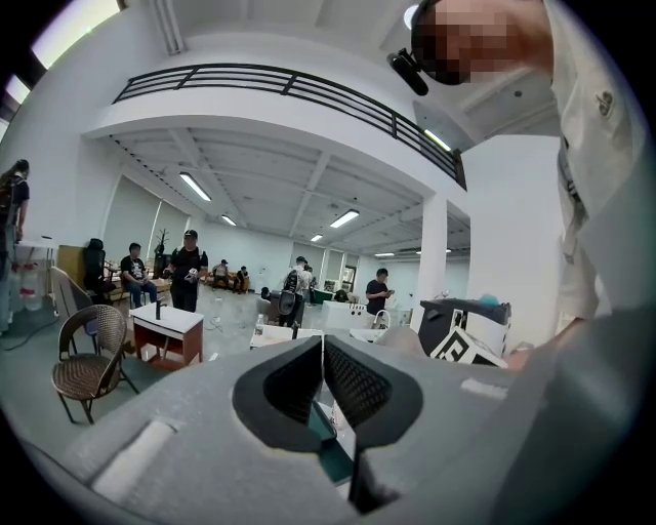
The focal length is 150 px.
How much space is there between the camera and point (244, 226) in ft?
15.724

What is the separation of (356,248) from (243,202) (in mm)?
3656

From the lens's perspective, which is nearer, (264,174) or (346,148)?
(346,148)

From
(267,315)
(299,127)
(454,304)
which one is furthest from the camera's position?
(267,315)

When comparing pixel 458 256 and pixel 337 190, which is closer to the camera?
pixel 337 190

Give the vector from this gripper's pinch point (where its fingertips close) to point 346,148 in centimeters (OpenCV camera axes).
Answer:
(21.7, -120.6, 126.8)

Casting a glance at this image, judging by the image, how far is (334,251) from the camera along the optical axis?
15.977 feet

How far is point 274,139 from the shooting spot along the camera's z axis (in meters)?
1.648

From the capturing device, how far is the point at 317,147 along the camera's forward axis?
4.674 ft

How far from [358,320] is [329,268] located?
5.915 ft

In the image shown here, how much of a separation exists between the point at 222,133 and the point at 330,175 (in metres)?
1.692

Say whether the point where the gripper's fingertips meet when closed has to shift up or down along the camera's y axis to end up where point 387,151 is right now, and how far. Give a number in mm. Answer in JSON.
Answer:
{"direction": "up", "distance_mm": 1313}

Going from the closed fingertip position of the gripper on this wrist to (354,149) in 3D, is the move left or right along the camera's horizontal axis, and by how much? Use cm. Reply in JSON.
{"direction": "right", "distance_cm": 29.0}

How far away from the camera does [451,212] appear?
204.4 cm

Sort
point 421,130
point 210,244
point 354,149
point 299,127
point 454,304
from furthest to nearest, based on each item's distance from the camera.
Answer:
point 210,244, point 421,130, point 354,149, point 299,127, point 454,304

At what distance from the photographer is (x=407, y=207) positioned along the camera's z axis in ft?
9.304

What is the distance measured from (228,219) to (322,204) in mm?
3133

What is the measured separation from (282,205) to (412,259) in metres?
4.457

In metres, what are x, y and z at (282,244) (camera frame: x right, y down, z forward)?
(-1.409, -0.522, 5.000)

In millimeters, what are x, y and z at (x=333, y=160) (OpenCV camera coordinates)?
(120, -1389, 1931)

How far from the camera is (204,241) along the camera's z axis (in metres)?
4.448

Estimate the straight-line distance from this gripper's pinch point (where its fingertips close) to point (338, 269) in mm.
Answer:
4785

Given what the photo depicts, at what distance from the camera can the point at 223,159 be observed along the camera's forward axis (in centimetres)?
204.3

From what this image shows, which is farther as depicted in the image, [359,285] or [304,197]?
[359,285]

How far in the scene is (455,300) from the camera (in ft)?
3.344

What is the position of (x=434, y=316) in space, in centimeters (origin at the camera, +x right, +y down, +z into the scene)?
(89.6, 46.1, 107.8)

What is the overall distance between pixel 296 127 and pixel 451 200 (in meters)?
2.258
